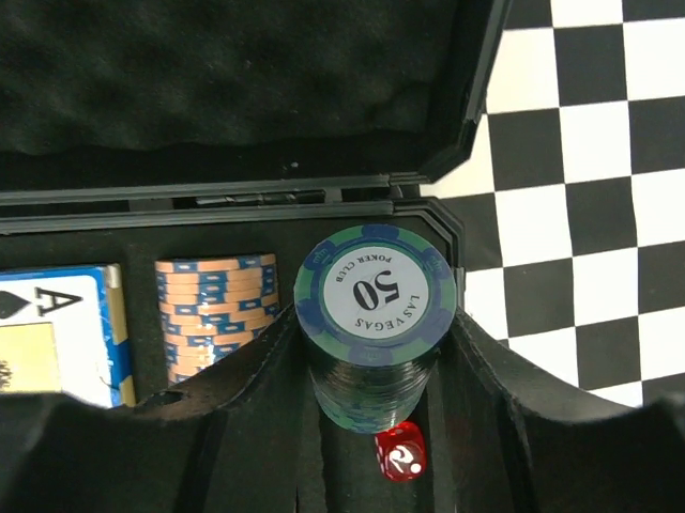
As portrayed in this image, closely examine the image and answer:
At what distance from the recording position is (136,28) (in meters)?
0.133

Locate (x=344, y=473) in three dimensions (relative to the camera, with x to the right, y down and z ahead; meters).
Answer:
(0.001, 0.090, 0.190)

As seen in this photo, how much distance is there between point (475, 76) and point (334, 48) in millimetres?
44

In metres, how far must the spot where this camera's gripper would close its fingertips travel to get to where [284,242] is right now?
0.041

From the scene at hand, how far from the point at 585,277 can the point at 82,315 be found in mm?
221

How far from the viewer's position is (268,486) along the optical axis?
0.296 feet

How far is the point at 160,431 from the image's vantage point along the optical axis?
1.88 inches

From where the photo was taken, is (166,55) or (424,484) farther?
(424,484)

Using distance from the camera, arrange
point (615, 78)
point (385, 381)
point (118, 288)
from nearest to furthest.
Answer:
point (385, 381) < point (118, 288) < point (615, 78)

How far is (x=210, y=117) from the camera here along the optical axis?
155 mm

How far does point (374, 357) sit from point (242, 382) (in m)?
0.031

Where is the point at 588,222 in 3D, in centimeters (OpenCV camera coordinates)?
(12.5, -1.7, 22.5)

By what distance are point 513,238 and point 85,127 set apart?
0.601ft

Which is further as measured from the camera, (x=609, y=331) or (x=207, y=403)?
(x=609, y=331)

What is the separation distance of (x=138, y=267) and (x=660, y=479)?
0.158 m

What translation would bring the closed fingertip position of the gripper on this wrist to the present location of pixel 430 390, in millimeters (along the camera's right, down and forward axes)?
(24, 34, 26)

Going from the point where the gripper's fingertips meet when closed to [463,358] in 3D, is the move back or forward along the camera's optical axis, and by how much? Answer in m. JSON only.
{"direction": "back", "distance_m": 0.047}

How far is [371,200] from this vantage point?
16.6cm

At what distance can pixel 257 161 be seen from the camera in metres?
0.160

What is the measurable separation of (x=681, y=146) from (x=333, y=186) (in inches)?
7.55

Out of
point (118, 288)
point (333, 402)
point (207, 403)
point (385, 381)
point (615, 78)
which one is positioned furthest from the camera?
point (615, 78)

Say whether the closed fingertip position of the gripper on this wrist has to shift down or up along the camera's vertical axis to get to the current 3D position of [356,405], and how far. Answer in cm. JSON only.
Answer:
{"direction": "down", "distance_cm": 2.4}

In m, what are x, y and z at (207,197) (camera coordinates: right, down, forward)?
(-0.045, -0.020, 0.159)

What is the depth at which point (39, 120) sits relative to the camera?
0.151m

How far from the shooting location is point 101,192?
0.508 feet

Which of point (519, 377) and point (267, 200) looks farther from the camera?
point (267, 200)

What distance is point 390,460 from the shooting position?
0.581 feet
